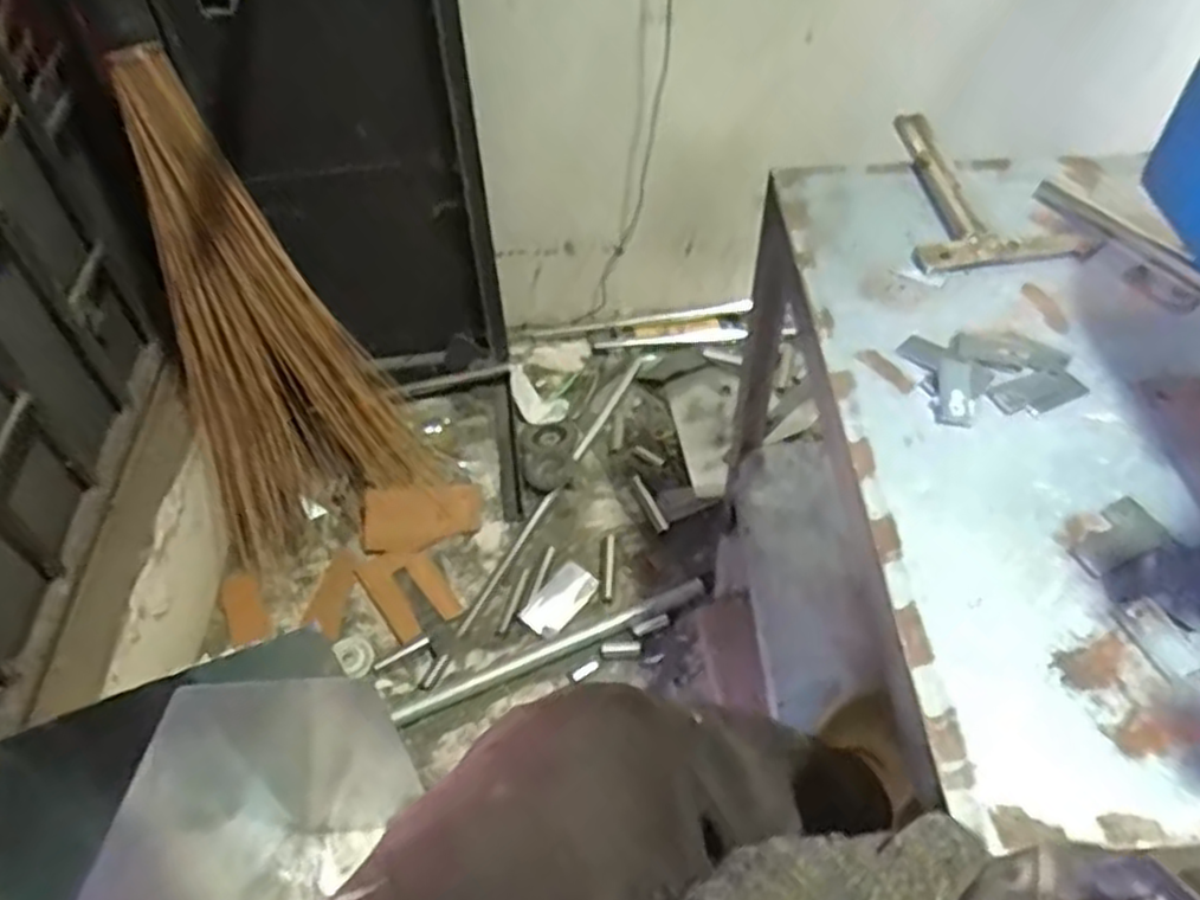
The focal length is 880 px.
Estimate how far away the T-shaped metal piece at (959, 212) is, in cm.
77.4
